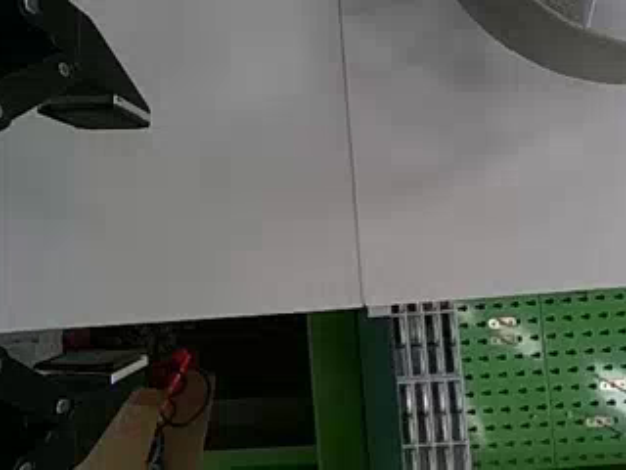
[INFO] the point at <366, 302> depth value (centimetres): 37
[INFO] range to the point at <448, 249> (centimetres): 37
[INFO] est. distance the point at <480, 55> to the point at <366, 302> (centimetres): 24
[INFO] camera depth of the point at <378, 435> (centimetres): 37
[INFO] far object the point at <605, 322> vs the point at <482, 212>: point at <605, 322>
